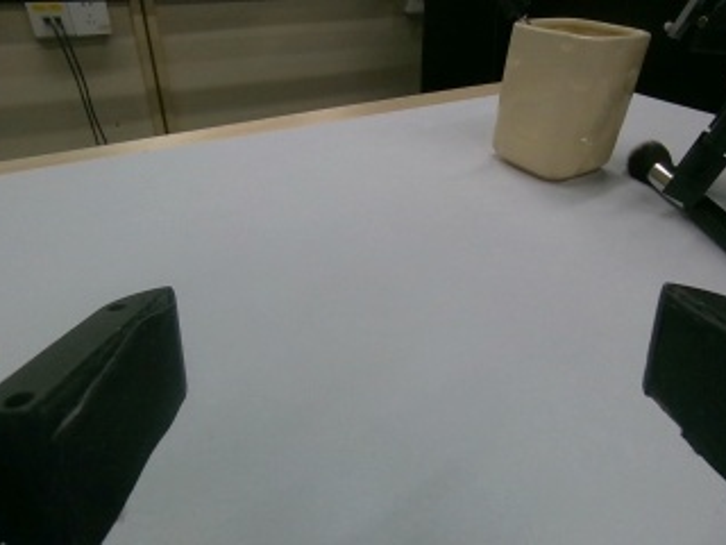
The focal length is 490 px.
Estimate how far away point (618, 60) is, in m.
0.35
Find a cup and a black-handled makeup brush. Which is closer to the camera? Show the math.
Cup: pixel (575, 62), depth ≈ 34.2 cm
Black-handled makeup brush: pixel (649, 160), depth ≈ 39.3 cm
Comparison: 34.2 < 39.3
Closer: cup
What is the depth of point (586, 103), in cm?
35.5
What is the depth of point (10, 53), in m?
1.13
